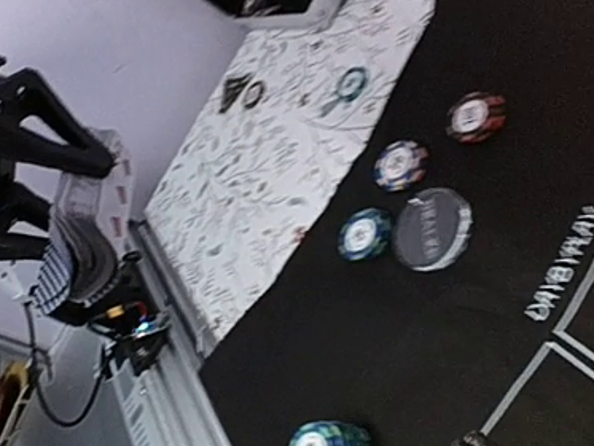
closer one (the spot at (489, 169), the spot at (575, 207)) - the spot at (575, 207)
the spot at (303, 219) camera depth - 50 cm
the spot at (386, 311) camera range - 39 cm
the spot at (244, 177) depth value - 61 cm
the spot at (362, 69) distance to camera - 52 cm
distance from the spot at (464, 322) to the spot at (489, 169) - 11 cm
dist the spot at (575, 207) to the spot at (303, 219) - 26 cm
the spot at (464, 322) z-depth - 34 cm
